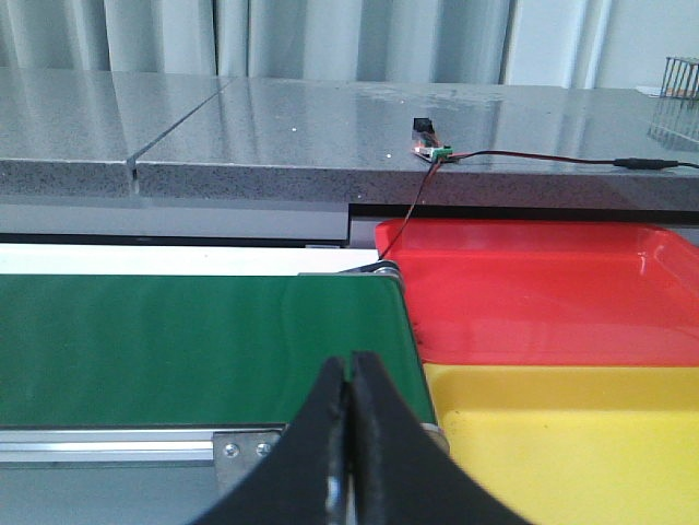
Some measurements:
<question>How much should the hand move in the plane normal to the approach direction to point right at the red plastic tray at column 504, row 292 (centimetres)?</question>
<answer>Right by 14.7 cm, then down by 15.1 cm</answer>
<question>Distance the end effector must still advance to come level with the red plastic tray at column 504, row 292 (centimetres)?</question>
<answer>37.8 cm</answer>
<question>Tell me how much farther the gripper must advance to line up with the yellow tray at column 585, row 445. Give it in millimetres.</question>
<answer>182 mm</answer>
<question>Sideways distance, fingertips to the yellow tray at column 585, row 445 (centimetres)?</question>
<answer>Right by 14.8 cm</answer>
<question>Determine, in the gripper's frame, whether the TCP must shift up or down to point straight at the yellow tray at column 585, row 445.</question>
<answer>Down</answer>
